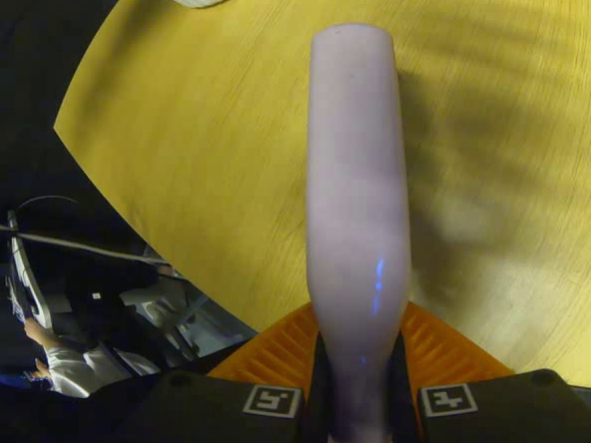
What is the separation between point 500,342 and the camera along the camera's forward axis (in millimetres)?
165

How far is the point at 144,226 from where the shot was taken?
0.320m

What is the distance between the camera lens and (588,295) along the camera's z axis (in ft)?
0.440

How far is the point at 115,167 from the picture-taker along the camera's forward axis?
13.69 inches

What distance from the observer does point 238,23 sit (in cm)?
24.6

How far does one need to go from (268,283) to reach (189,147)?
15.5 cm

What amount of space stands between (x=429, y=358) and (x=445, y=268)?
0.330 ft

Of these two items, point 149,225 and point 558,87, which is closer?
point 558,87

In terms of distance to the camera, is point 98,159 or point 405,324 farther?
point 98,159

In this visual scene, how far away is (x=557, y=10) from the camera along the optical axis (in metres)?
0.116

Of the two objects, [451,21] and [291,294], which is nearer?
[451,21]

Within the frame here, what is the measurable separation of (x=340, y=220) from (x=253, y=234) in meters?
0.159

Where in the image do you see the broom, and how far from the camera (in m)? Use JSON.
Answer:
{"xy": [355, 182], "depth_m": 0.097}

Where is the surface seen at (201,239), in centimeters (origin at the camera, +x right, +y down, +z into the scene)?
(-8.5, 2.0, 27.7)

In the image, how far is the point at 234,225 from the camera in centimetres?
25.8

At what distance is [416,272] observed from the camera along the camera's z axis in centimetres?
18.9

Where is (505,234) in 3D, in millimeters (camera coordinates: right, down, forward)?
(123, 13, 160)

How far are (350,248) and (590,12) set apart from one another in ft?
0.845
